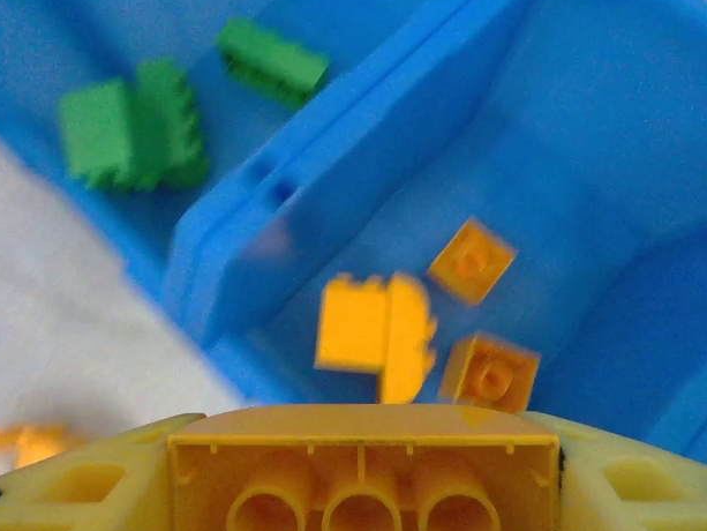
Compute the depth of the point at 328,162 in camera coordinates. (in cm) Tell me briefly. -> Around 15.4 cm.
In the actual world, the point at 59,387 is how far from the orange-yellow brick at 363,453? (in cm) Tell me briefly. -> I'd say 23.6 cm.
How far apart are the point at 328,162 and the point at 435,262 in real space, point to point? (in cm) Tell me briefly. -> Roughly 10.1 cm in a straight line.
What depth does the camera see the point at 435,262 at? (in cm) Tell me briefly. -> Somewhere near 23.5 cm.
